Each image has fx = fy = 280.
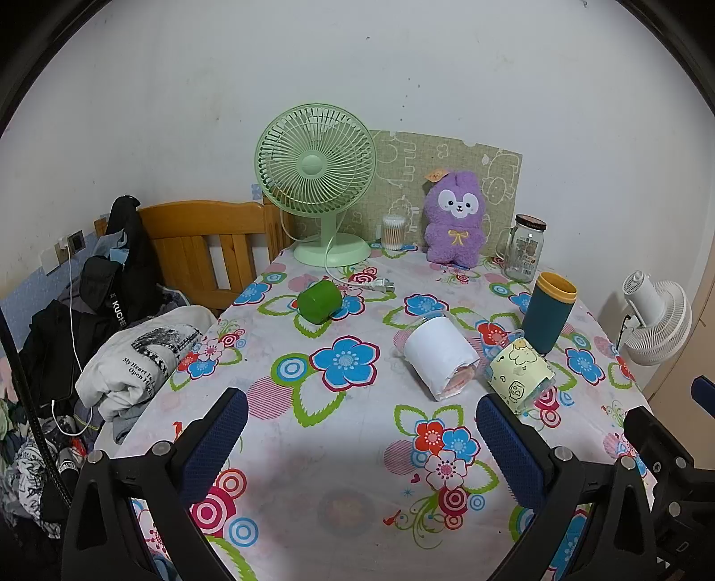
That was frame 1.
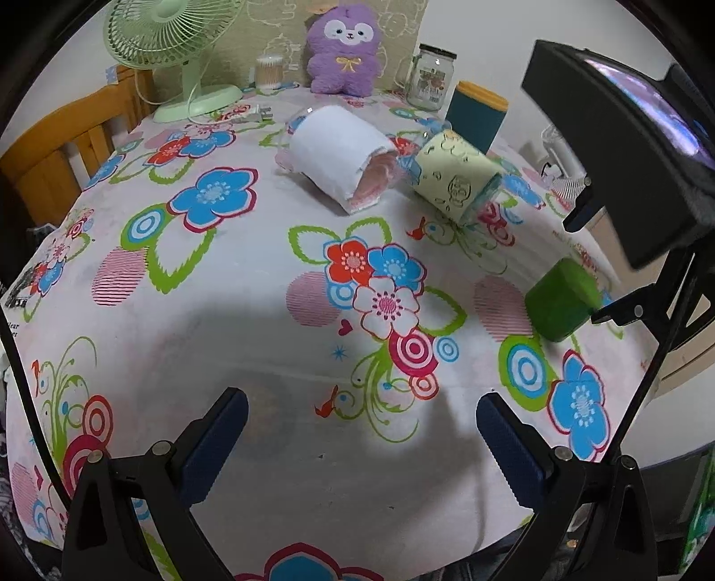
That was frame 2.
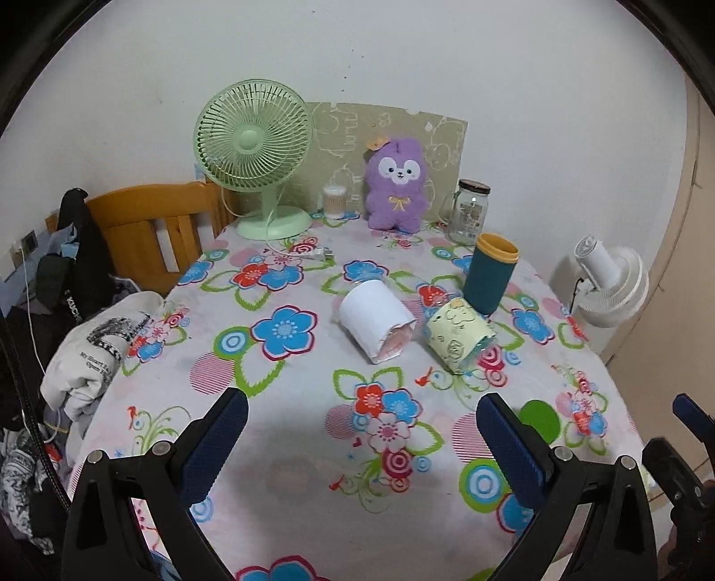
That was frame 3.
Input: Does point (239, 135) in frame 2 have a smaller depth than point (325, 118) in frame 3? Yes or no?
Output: yes
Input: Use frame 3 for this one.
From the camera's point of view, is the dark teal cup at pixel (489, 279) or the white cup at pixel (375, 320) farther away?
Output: dark teal cup
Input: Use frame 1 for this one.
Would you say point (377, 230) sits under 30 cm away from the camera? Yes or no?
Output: no
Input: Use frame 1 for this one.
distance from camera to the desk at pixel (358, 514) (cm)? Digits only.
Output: 18.1
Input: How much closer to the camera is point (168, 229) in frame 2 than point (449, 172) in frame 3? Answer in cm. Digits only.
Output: 42.7
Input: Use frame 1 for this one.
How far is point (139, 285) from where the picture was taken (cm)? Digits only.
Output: 66.7
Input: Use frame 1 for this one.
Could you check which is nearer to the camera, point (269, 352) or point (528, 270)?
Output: point (269, 352)
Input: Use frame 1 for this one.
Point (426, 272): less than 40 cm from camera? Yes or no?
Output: no
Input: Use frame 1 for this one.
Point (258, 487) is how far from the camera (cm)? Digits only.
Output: 19.3
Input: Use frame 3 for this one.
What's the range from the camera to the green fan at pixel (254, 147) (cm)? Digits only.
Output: 37.1
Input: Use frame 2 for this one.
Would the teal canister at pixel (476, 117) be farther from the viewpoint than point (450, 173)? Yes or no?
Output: yes
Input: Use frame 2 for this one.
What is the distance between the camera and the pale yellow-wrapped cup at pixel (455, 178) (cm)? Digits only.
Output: 18.0
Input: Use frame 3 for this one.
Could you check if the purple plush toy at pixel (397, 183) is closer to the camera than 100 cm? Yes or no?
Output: yes
